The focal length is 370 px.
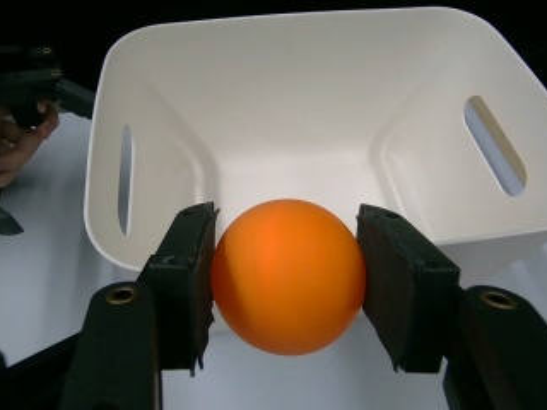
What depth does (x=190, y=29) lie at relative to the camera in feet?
0.818

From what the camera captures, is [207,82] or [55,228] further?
[55,228]

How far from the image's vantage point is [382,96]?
332 mm

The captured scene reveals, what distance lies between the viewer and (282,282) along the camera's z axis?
84 millimetres

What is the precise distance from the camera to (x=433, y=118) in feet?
1.074

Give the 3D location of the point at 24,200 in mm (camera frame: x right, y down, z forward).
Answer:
(-236, -4, 334)

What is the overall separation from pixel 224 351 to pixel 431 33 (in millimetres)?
282

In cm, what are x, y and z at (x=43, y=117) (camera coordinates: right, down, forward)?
(-18.0, -6.9, 27.8)

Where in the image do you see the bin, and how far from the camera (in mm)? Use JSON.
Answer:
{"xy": [400, 103], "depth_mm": 339}

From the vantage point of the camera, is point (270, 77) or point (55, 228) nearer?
point (270, 77)

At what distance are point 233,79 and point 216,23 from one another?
0.049m

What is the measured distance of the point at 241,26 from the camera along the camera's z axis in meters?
0.256

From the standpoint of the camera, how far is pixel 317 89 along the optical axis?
1.033ft

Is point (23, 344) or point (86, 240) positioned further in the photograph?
point (86, 240)

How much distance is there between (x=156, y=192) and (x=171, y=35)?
0.115m

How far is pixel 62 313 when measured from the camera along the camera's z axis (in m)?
0.283

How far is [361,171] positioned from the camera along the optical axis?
0.373 m

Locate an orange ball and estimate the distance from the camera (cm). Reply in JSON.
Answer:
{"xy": [288, 275], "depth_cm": 8.5}

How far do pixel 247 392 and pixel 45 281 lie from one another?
0.188 metres
